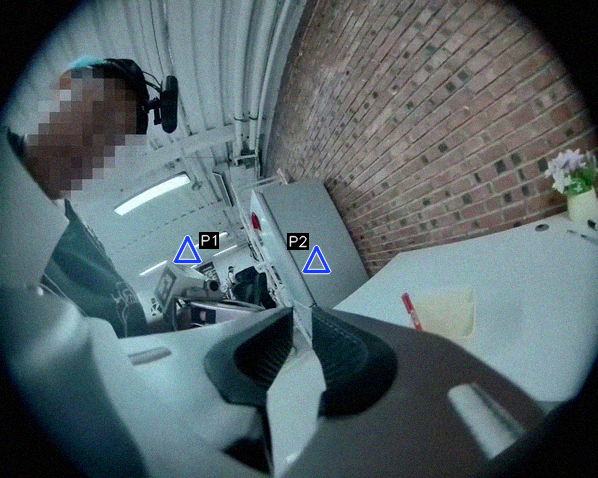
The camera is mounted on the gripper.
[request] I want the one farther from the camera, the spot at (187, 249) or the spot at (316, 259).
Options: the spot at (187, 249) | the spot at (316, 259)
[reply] the spot at (187, 249)
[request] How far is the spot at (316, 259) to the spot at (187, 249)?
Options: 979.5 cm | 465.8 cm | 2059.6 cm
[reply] 465.8 cm
